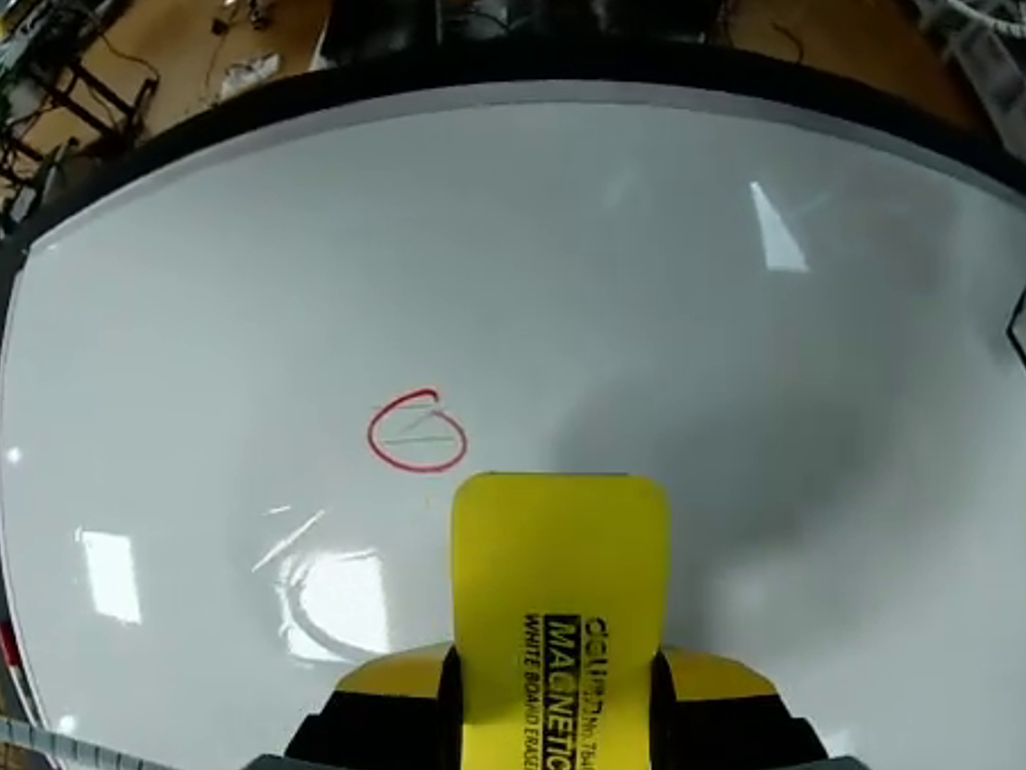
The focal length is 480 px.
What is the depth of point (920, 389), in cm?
17.1
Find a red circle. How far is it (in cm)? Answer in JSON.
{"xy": [418, 437], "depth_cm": 17.0}
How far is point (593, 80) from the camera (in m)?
0.17
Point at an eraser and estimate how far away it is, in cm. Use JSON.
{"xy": [559, 648], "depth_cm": 9.2}
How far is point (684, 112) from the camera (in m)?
0.17
